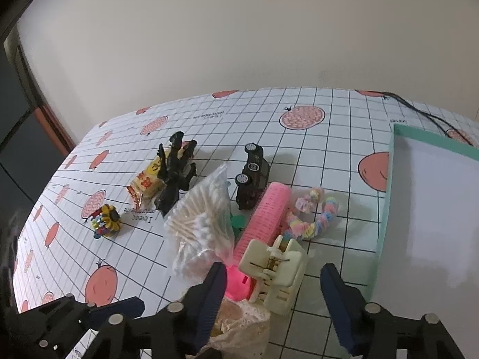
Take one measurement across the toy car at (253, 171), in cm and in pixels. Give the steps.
Real size ≈ 6.8 cm
Edges: (242, 210), (261, 146)
Size in pixels = √((261 − 242)² + (210 − 146)²) = 67 px
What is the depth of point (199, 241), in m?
0.14
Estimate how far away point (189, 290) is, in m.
0.09
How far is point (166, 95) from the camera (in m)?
0.52
